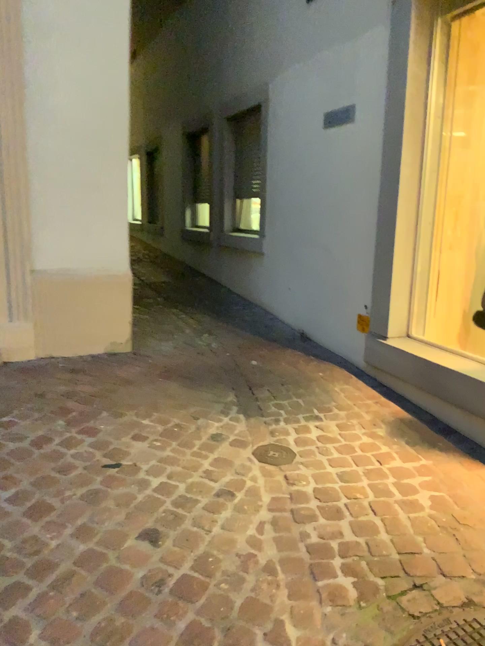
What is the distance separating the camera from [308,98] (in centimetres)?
398

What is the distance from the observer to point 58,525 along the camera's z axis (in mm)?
1785

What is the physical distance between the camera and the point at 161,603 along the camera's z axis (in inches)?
60.0

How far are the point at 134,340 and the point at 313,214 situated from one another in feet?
5.34

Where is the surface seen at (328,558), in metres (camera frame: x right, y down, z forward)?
(0.29, 0.81, 1.78)

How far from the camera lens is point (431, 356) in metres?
2.88

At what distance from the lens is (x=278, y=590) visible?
162 cm

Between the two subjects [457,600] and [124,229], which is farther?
[124,229]

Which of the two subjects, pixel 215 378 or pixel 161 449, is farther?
pixel 215 378

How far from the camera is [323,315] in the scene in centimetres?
397

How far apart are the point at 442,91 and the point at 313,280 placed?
155cm

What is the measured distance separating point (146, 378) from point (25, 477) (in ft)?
3.82

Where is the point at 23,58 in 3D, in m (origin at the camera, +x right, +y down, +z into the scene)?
(-1.22, -1.44, 2.98)

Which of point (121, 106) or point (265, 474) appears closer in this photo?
point (265, 474)

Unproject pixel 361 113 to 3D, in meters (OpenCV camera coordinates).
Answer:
(0.75, -1.28, 3.36)

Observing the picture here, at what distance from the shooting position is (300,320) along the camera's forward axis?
428 centimetres

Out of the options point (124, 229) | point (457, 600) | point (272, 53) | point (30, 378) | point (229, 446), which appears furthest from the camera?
point (272, 53)

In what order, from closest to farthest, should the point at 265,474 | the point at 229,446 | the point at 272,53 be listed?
the point at 265,474 → the point at 229,446 → the point at 272,53

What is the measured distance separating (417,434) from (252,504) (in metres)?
1.03

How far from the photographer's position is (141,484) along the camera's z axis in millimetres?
2078

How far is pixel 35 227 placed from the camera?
10.4 feet

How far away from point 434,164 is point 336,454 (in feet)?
6.02

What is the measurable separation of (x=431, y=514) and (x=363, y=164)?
7.15 ft
